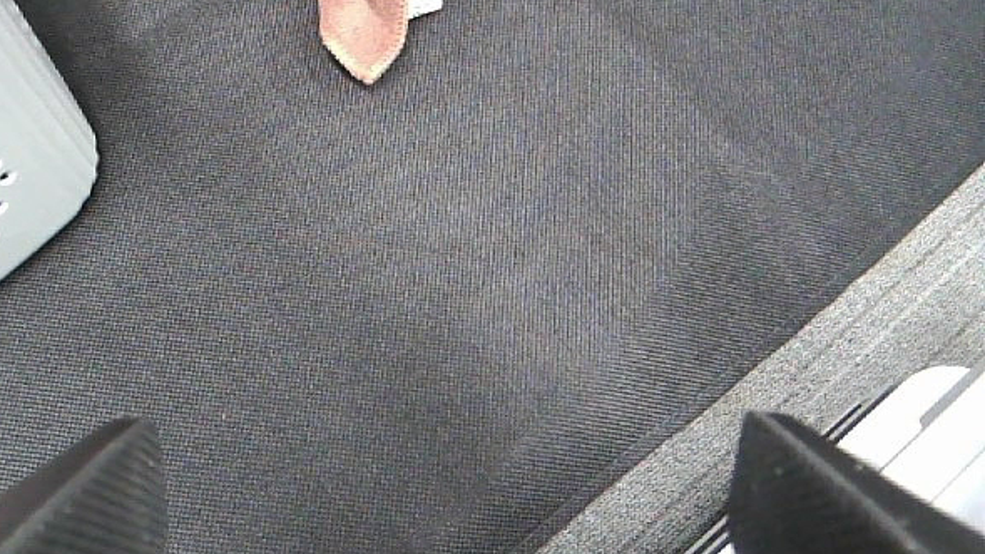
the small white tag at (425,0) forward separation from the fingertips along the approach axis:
30.7cm.
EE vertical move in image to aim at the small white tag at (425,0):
Up.
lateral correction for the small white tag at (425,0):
Left: 0.6cm.
